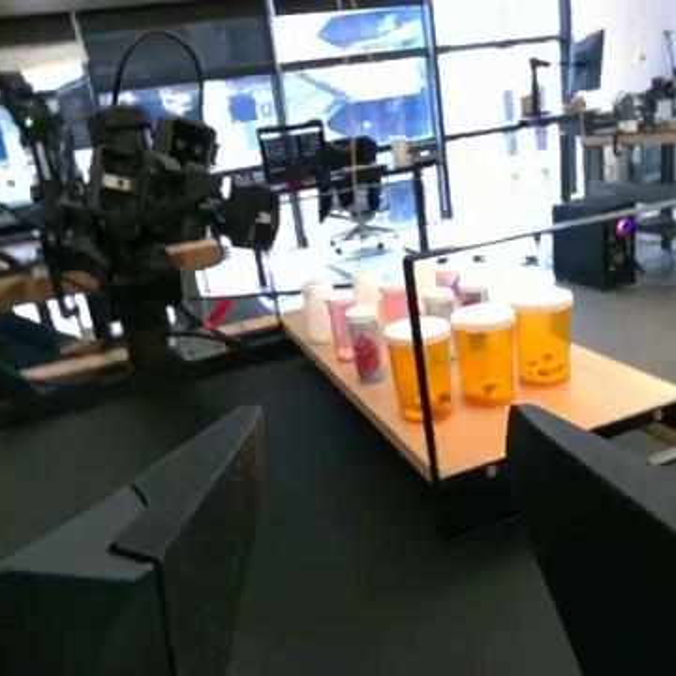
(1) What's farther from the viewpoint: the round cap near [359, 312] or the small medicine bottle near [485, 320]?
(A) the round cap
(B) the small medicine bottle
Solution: A
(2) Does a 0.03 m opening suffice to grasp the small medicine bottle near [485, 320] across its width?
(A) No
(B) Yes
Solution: A
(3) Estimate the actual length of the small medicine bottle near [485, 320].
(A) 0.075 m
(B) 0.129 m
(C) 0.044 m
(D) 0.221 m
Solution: A
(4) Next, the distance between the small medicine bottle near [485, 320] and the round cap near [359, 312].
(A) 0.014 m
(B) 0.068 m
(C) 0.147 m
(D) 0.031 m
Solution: C
